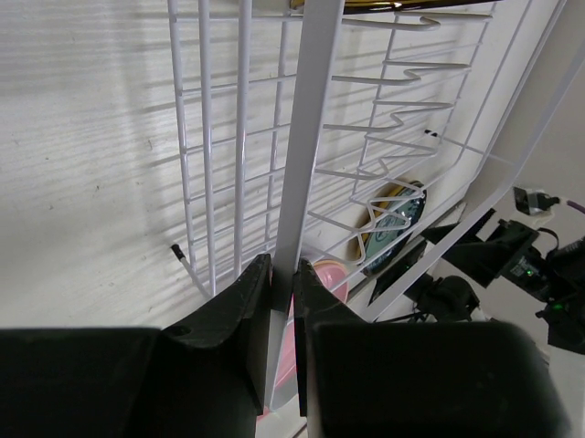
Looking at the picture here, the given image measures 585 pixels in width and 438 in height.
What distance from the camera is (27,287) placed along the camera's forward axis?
0.604ft

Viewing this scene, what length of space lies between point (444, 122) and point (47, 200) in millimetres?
488

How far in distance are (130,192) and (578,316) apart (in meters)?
0.601

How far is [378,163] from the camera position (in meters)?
0.412

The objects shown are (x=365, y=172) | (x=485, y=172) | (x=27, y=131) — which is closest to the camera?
(x=27, y=131)

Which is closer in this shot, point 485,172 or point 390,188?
point 390,188

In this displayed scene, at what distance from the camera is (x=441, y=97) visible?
450 millimetres

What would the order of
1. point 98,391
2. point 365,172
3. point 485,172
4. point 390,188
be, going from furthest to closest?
point 485,172
point 390,188
point 365,172
point 98,391

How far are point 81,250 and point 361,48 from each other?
247 mm

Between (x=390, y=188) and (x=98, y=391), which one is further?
(x=390, y=188)

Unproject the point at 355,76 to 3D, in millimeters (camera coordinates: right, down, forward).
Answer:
(52, -115, 295)

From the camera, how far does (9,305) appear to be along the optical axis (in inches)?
7.16

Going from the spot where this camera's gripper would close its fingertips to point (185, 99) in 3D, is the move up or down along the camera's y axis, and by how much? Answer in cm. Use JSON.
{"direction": "up", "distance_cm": 7.9}

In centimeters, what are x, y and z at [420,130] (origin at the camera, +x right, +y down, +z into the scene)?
(16.7, -10.8, 45.7)

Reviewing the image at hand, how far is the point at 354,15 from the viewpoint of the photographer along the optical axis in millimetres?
261

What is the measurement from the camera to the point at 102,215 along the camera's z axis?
19.5 cm

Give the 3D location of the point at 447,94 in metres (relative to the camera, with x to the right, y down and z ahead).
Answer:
(0.202, -0.154, 0.460)

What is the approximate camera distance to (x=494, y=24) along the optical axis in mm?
438

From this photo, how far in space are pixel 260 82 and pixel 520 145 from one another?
0.727m

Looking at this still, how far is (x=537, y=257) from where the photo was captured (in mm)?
514

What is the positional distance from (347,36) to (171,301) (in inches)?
9.59

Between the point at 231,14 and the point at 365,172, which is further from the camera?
the point at 365,172

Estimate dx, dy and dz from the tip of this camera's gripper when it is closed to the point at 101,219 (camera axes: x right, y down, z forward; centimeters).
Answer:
(-10.2, -1.2, 4.6)

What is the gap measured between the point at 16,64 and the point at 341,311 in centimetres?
15.6

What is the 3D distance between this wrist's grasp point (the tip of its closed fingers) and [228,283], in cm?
15.7

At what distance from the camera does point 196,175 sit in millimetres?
226

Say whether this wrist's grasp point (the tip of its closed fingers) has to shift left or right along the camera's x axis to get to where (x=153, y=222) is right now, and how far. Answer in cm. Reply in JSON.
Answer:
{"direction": "left", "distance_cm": 8.3}
